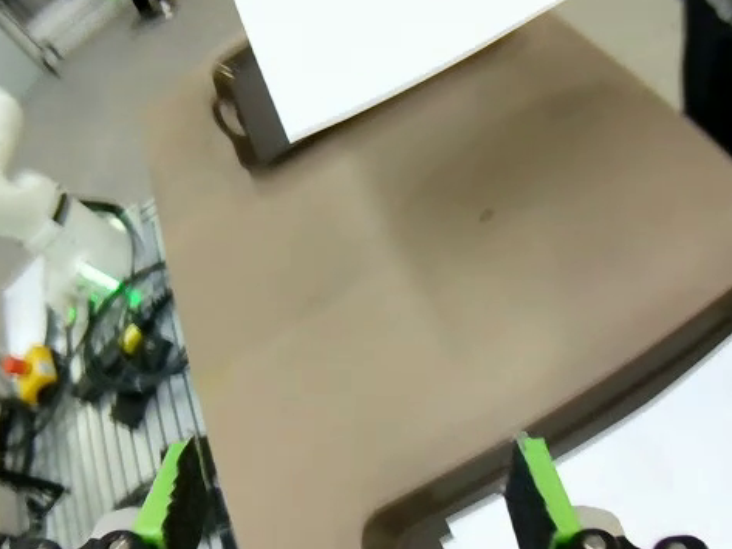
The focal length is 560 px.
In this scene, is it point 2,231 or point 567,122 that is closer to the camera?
point 567,122

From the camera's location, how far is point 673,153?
1.598 feet

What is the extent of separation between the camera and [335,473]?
0.477 meters

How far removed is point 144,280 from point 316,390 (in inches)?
19.33

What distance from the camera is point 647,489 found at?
1.197 ft

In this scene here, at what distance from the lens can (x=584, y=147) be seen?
1.742ft

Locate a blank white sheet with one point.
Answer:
(412, 0)

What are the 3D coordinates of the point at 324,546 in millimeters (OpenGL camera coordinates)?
(-36, -236, -446)

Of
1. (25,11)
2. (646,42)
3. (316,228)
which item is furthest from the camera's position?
(25,11)

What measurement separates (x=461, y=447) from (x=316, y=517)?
143 millimetres

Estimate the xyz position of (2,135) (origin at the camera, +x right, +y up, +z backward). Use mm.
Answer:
(-540, 211, -695)

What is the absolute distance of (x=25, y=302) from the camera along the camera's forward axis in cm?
103.2

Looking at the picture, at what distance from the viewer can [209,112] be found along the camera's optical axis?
0.818 metres

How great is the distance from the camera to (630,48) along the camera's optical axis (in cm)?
155.0

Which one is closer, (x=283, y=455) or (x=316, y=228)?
(x=283, y=455)

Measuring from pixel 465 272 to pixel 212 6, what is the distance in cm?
304.4

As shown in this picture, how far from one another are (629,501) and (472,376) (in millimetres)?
171

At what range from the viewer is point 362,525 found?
17.46 inches
